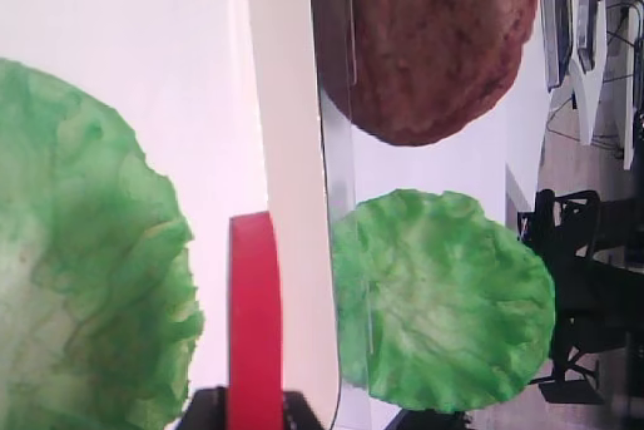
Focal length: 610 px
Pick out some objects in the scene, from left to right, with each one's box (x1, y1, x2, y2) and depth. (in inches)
- brown burger patty: [316, 0, 538, 145], 9.7 in
- green lettuce leaf: [332, 191, 555, 412], 12.0 in

